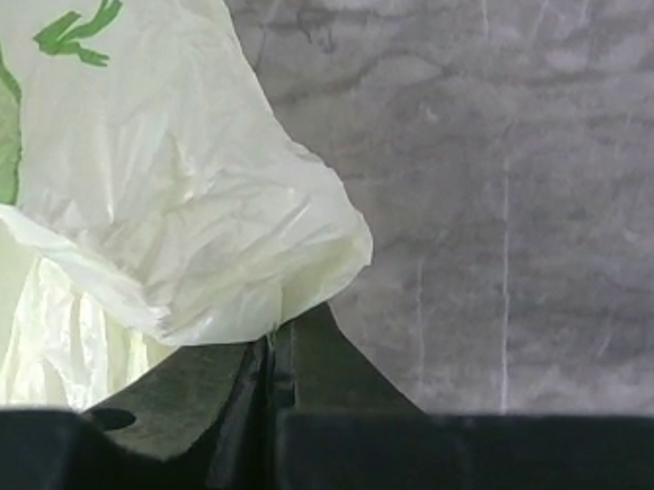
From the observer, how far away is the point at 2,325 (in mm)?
185

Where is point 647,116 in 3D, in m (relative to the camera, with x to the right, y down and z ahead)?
(0.079, -0.032, 0.189)

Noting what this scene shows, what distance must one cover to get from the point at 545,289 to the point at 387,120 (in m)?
0.06

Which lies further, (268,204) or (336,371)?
(268,204)

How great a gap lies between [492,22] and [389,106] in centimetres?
3.4

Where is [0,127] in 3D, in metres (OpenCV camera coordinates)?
(-0.048, -0.017, 0.111)

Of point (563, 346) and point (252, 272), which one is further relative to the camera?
point (563, 346)

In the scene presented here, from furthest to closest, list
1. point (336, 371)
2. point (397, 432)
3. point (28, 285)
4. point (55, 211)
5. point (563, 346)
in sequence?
point (563, 346)
point (28, 285)
point (55, 211)
point (336, 371)
point (397, 432)

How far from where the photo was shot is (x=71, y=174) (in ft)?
0.39

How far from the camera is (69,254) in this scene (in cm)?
12.1

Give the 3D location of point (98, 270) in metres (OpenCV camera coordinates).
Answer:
(-0.036, 0.004, 0.122)

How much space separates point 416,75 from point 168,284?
0.10 m

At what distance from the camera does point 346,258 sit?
137 millimetres

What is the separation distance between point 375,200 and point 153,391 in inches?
5.10

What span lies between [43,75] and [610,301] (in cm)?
15.1

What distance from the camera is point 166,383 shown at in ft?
0.29

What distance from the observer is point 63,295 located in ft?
0.57

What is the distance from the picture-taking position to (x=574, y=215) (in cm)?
19.8

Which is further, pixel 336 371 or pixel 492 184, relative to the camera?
pixel 492 184

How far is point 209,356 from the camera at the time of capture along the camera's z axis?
0.321 feet

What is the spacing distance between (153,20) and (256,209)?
0.120 ft

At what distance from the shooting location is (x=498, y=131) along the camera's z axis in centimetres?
19.7

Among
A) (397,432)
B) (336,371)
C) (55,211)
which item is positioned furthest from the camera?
(55,211)
